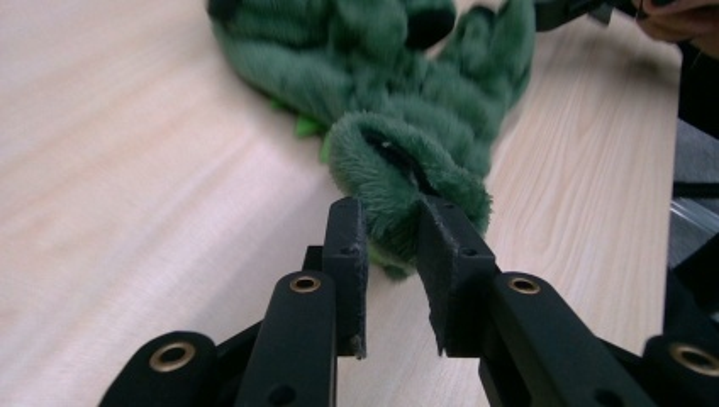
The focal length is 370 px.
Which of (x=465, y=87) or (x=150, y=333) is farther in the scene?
(x=465, y=87)

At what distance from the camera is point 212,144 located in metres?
0.178

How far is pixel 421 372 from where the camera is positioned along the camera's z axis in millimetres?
146

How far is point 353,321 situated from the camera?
0.079m

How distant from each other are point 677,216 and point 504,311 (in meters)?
1.407

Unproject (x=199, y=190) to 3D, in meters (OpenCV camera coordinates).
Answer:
(-0.071, -0.005, 0.165)

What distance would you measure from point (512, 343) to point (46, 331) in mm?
150

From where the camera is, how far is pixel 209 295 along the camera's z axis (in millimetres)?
144

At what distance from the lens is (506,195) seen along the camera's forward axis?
203 mm

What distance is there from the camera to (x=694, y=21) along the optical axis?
0.773ft

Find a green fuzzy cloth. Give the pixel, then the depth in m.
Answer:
(399, 102), 0.178 m

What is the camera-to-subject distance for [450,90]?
187mm

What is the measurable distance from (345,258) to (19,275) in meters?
0.134

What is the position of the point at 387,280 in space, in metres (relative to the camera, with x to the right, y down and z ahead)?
(0.013, 0.034, 0.163)

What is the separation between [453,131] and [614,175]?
5.27 inches

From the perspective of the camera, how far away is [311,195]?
176mm

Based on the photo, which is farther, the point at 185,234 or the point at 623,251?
the point at 623,251

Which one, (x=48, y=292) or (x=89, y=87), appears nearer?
(x=48, y=292)
